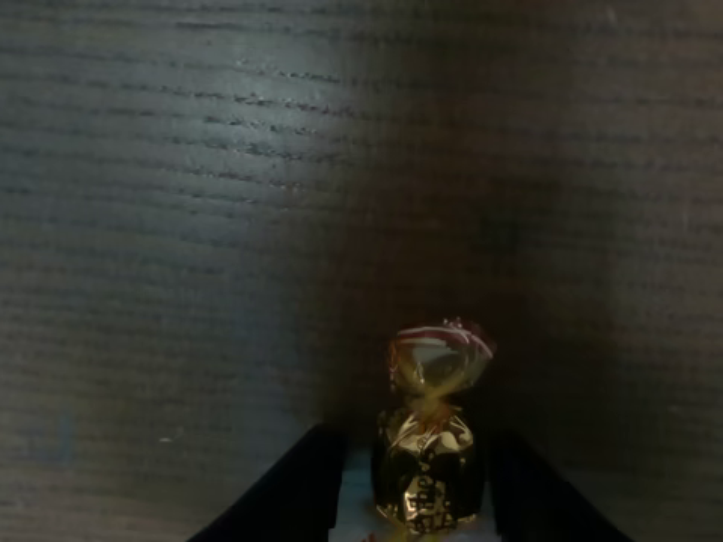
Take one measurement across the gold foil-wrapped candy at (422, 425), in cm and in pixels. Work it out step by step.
Actual size ~ 1.7 cm
Edge pixels: (378, 422), (470, 429)
Apparent size = sqrt((470 - 378)**2 + (429 - 422)**2) = 92 px
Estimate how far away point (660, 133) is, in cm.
8.4
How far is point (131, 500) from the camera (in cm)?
10.5
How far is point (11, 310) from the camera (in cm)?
9.3
